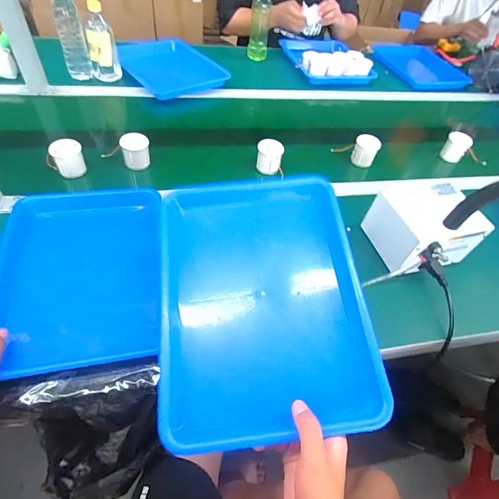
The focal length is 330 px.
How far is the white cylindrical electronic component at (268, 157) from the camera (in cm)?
75.8
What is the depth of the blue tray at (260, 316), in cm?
44.1
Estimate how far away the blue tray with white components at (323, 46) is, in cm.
117.3
